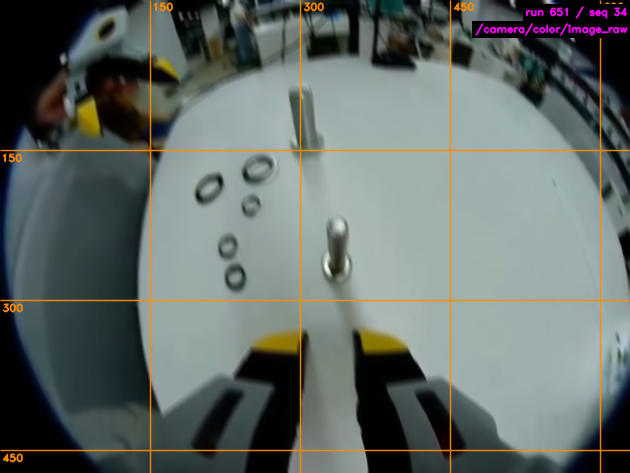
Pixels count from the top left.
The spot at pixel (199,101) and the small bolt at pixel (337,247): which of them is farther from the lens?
The spot at pixel (199,101).
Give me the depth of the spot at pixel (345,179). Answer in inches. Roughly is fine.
7 inches.
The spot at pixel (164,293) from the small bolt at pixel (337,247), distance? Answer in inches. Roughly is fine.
6 inches.
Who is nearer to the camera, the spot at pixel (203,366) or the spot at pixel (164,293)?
The spot at pixel (203,366).
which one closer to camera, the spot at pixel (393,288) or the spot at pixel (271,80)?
The spot at pixel (393,288).
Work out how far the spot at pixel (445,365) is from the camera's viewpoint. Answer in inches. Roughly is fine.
4 inches.
